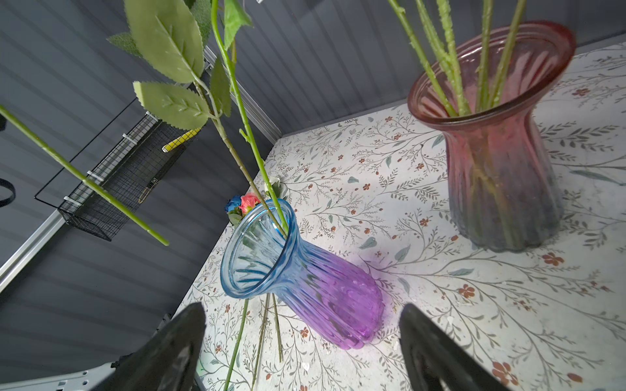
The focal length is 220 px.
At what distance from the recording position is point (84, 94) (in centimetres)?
57.5

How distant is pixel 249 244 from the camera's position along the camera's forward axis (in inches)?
10.00

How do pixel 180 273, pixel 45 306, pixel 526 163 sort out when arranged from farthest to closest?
pixel 180 273 → pixel 45 306 → pixel 526 163

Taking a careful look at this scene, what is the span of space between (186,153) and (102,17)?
393 mm

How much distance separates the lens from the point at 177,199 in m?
0.73

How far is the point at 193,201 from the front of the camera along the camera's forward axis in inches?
29.96

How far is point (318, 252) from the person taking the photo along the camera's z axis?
26.1 centimetres

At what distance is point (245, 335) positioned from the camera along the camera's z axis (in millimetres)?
451

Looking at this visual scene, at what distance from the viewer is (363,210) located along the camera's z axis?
1.451ft

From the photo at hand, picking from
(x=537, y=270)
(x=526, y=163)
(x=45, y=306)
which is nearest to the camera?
(x=526, y=163)

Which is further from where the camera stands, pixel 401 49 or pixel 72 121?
pixel 72 121

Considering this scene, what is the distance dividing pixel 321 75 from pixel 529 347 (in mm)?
653

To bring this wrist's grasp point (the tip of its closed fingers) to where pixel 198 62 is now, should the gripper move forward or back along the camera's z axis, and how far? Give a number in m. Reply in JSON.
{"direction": "forward", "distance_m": 0.082}

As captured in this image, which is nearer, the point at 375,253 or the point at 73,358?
the point at 375,253

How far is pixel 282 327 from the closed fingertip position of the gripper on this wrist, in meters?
0.37

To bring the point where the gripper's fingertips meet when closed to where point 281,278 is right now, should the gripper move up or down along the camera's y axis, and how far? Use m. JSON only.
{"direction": "down", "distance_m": 0.022}

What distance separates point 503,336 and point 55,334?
90.2 centimetres

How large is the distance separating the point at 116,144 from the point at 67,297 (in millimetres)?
389

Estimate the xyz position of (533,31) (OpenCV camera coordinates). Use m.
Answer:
(0.169, -0.109, 0.160)

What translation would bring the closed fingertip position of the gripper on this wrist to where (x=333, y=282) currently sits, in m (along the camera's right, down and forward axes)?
(0.038, 0.049, 0.160)

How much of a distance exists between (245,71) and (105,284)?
74.2 centimetres

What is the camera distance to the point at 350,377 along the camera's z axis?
29.7 cm

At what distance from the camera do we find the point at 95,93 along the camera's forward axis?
1.932 feet

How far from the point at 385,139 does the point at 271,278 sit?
0.44 meters

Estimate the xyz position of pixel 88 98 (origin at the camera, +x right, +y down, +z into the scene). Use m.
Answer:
(-0.563, -0.229, 0.580)

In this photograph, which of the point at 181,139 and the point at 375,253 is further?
the point at 181,139

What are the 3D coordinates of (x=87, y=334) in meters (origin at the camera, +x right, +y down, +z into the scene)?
(-0.568, 0.359, 0.582)
